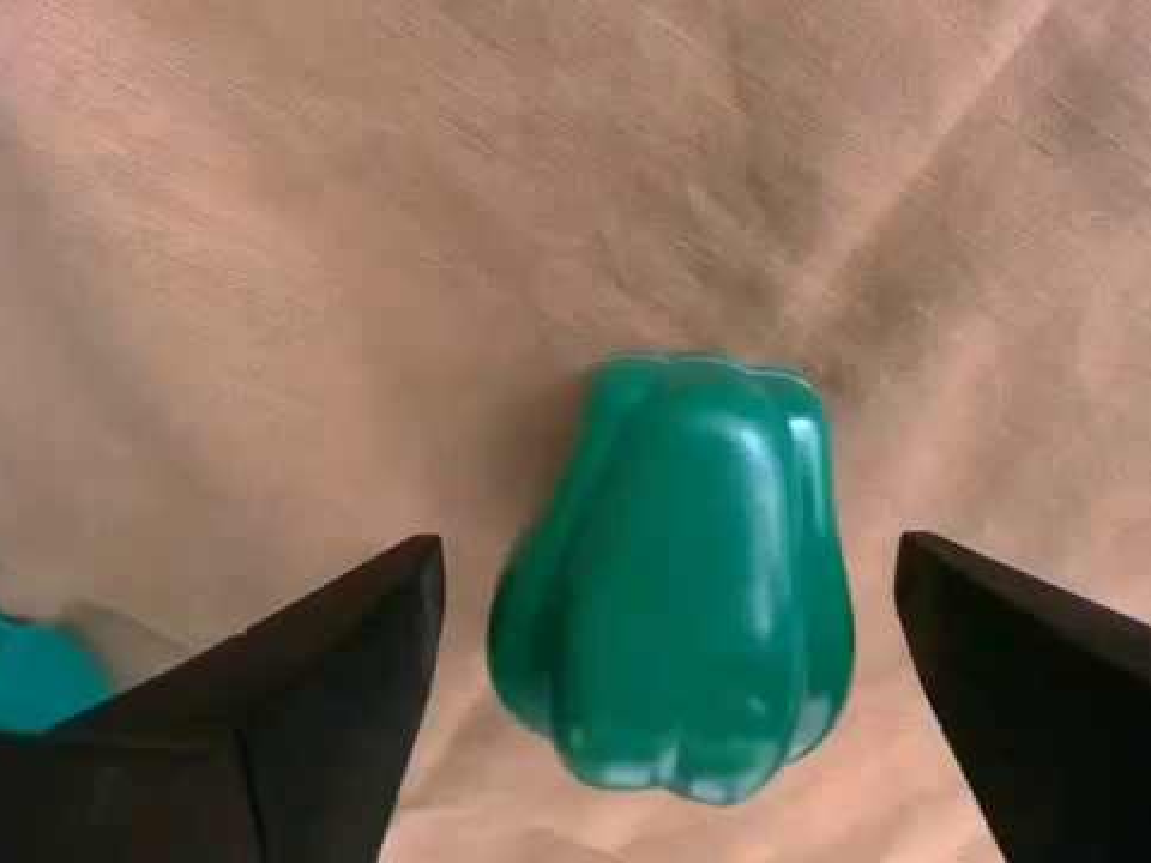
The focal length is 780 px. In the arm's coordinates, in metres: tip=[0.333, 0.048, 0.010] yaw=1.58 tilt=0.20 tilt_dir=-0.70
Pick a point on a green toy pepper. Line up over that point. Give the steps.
Green toy pepper: pixel (670, 612)
Where the gripper would land: (679, 563)
Gap right in the image ≈ -0.001 m
Gap up in the image ≈ 0.011 m (measured in the arm's xy plane; from this camera angle, the point appears below the landing spot)
Image right, in the arm's axes = (cos(yaw), sin(yaw)) = (cos(1.58), sin(1.58)) = (-0.009, 1.000)
Image up, in the arm's axes = (-sin(yaw), cos(yaw)) = (-1.000, -0.009)
Move = gap right * image right + gap up * image up = -0.001 * (-0.009, 1.000) + 0.011 * (-1.000, -0.009) = (-0.011, -0.001) m
Goal = tip + move = (0.333, 0.048) + (-0.011, -0.001) = (0.322, 0.047) m
Distance to move = sqrt((-0.011)^2 + (-0.001)^2) = 0.011 m
Lined up before moving (within 0.02 m)? 0.011 < 0.02, so yes
